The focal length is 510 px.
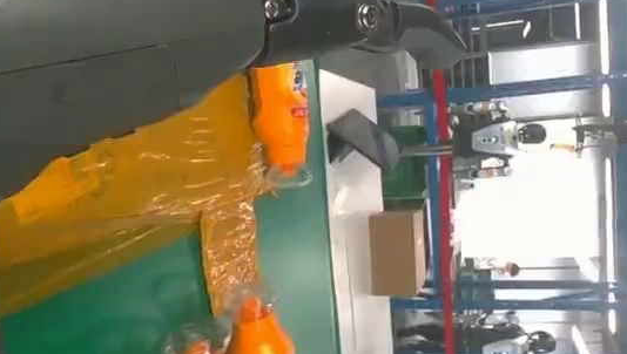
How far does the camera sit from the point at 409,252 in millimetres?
1199

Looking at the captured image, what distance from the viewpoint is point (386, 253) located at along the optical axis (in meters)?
1.202

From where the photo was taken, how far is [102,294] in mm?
397

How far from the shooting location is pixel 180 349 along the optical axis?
1.464ft

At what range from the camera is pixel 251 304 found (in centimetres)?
52.9

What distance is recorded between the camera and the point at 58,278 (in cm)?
35.6

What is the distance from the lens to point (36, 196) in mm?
340

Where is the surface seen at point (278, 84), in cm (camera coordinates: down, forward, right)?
(-11.0, 61.0, -4.0)

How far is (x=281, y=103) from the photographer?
0.613m

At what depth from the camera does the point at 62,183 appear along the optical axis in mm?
360
